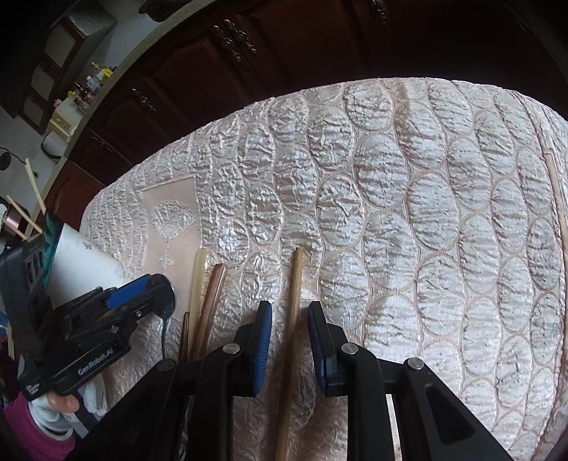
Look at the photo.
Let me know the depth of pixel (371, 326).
roughly 10.7 cm
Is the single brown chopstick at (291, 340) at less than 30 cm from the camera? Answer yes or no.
yes
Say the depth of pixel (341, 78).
roughly 51.1 cm
